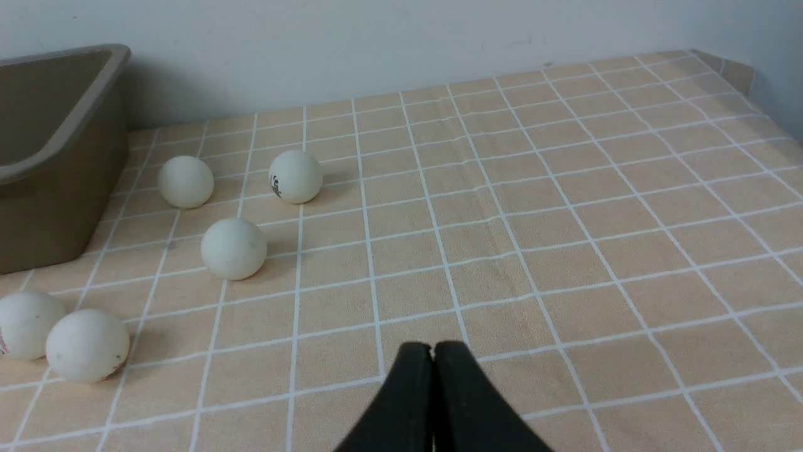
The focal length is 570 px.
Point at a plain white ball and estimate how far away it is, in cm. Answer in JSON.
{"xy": [88, 339], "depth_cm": 30.5}
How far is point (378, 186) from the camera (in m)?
0.441
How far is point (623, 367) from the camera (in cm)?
28.8
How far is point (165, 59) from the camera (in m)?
0.532
